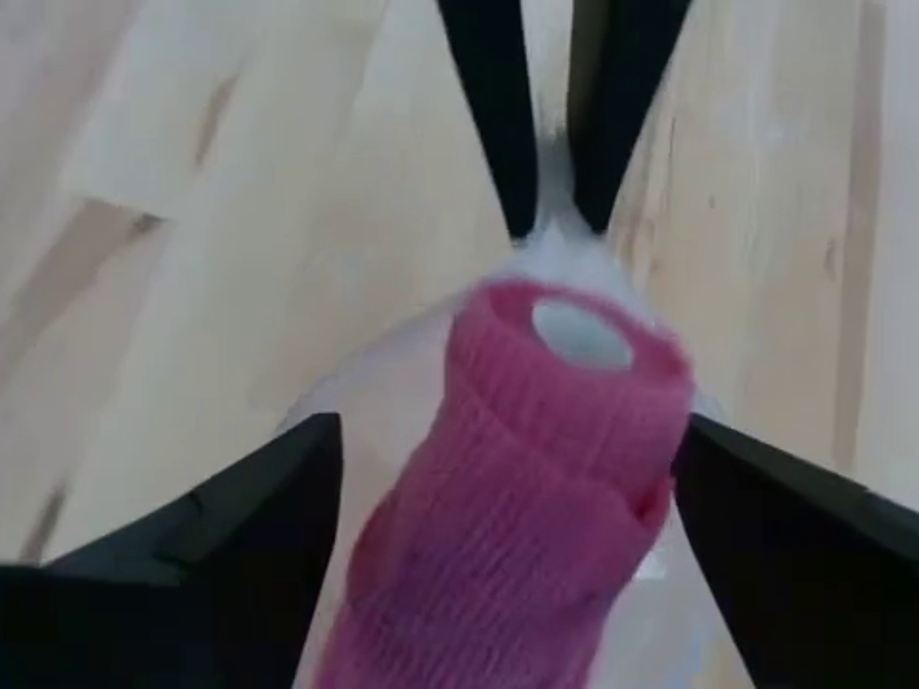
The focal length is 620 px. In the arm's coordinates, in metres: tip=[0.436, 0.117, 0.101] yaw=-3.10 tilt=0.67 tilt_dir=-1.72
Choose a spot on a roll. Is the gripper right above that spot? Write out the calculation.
Roll: at (535, 477)
Where the gripper would land: (512, 446)
Gap right in the image ≈ -0.003 m
Gap up in the image ≈ -0.008 m
Image right, in the arm's axes = (cos(yaw), sin(yaw)) = (cos(-3.10), sin(-3.10)) = (-0.999, -0.042)
Image up, in the arm's axes = (-sin(yaw), cos(yaw)) = (0.042, -0.999)
Move = gap right × image right + gap up × image up = -0.003 × (-0.999, -0.042) + (-0.008) × (0.042, -0.999) = (0.003, 0.008) m
Target = tip + move = (0.436, 0.117) + (0.003, 0.008) = (0.439, 0.125) m
Distance to move = √(0.003² + 0.008²) = 0.009 m
Lined up (within 0.02 m)? 0.009 < 0.02, so yes
